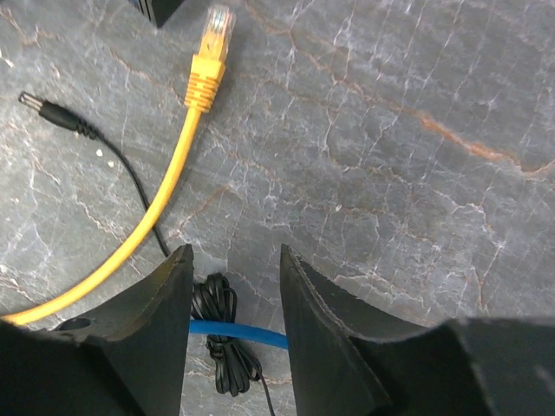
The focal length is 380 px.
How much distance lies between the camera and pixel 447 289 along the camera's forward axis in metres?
0.221

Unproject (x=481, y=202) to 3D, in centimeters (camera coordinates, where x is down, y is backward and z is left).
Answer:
(-0.3, -21.8, -11.2)

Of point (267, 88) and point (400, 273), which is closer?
point (267, 88)

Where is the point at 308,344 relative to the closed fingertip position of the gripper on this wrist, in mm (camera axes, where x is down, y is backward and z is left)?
(14, 60, -23)

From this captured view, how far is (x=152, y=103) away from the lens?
0.565 feet

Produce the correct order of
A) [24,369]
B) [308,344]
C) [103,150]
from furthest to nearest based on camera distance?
[103,150], [308,344], [24,369]

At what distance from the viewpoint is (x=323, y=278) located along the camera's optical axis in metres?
0.107

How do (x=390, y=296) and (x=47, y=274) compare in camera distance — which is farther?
(x=390, y=296)

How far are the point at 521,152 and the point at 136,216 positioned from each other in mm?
210

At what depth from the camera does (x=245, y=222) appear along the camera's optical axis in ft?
0.622

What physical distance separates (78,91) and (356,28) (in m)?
0.138

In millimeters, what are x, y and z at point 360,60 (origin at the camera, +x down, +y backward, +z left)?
(-74, -192, -41)

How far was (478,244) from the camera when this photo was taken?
221mm

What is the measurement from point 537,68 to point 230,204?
18.0cm

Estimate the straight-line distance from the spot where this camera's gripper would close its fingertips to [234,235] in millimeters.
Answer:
41

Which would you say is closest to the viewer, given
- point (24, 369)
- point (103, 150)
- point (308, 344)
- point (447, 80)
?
point (24, 369)

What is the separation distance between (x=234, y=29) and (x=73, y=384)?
6.66 inches

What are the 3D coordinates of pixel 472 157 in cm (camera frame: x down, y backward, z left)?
(-2.7, -21.3, -10.4)

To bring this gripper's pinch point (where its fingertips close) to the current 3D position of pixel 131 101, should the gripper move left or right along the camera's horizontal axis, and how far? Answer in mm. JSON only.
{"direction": "left", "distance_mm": 52}

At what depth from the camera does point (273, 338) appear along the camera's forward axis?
0.192m

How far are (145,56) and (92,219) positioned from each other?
8.1 centimetres

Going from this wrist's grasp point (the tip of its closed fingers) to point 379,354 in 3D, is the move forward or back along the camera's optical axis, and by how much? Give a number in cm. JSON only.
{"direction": "back", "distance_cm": 10.2}

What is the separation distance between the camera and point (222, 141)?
182 millimetres

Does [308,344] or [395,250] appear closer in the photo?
[308,344]

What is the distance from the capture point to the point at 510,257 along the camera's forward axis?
0.746 ft

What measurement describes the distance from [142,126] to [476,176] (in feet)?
0.586

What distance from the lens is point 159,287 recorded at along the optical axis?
9.5cm
